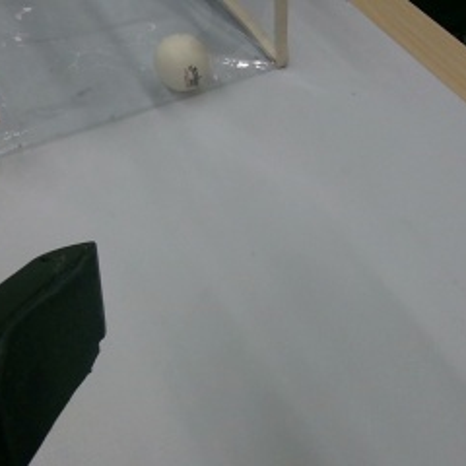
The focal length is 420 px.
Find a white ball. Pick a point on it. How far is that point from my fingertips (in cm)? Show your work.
Where the fingertips would meet: at (294, 257), depth ≈ 11.2 cm
White ball: at (181, 57), depth ≈ 30.4 cm
Ahead = object depth − fingertip depth = 30.4 − 11.2 = 19.2 cm
Right of the fingertips ≈ -6.6 cm
Down from the fingertips ≈ -13.3 cm
Total distance = √(ahead² + right² + down²) = √(19.2² + (-6.6)² + (-13.3)²) = 24.3 cm
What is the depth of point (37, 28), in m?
0.349
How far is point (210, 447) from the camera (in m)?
0.198
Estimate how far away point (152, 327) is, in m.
0.225
